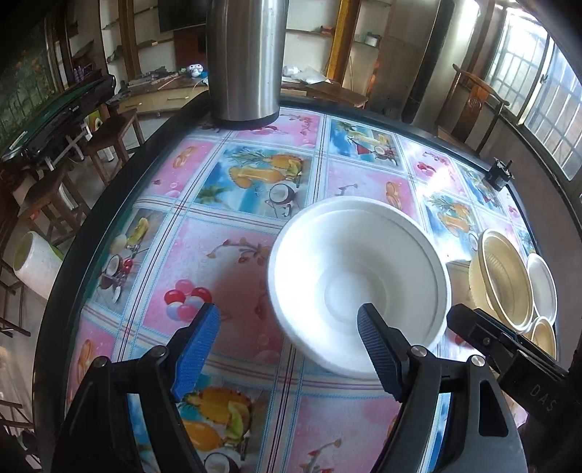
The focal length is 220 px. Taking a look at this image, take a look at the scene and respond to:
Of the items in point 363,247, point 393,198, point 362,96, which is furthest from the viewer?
point 362,96

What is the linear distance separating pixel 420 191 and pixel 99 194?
5.945ft

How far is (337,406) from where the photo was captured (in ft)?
0.487

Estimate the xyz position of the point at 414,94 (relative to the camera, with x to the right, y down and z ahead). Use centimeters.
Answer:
(103.1, -125.2, 131.0)

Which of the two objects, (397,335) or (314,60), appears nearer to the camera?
(397,335)

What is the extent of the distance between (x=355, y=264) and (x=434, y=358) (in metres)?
0.158

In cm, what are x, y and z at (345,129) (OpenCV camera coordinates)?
(10.3, -21.5, 36.3)

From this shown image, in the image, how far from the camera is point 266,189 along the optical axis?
0.261 meters

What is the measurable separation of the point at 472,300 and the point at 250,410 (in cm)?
27.5

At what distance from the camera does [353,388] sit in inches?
6.19

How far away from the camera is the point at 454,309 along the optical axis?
115 millimetres

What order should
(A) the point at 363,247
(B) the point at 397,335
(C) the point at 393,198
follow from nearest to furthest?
1. (B) the point at 397,335
2. (A) the point at 363,247
3. (C) the point at 393,198

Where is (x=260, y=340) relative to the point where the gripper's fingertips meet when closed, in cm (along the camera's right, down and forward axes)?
(-2.3, 4.3, 4.4)

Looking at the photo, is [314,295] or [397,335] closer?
[397,335]

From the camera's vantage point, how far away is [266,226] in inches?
9.20

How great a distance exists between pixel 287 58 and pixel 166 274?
88.29 inches

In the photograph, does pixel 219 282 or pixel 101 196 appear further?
pixel 101 196

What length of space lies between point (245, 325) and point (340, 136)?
33.0cm

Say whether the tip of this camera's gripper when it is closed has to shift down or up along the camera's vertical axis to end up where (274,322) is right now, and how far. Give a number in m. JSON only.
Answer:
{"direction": "down", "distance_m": 0.030}

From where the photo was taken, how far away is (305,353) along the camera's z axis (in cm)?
12.6

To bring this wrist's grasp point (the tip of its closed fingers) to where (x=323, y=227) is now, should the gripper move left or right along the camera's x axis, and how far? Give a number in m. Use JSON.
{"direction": "right", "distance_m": 0.030}

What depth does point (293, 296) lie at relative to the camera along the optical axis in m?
0.156

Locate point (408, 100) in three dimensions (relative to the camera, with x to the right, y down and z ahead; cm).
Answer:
(101.2, -123.3, 139.3)

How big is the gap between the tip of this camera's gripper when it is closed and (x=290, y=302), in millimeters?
18

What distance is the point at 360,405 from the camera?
0.489ft

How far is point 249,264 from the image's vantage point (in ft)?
0.687

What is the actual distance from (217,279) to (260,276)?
40mm
